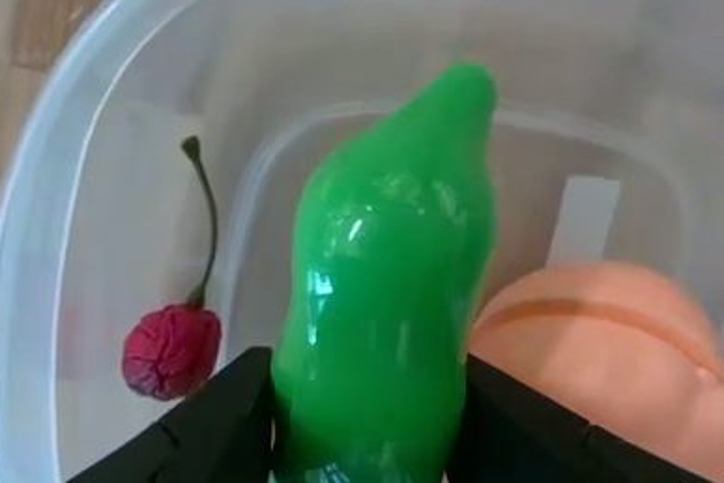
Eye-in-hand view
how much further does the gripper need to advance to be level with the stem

2.6 centimeters.

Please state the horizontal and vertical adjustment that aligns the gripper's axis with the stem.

Left by 3.1 centimeters and up by 2.0 centimeters.

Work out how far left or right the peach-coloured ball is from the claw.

Right by 4.1 centimeters.

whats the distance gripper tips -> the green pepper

3.8 centimeters.

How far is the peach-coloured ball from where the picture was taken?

9.9 centimeters.

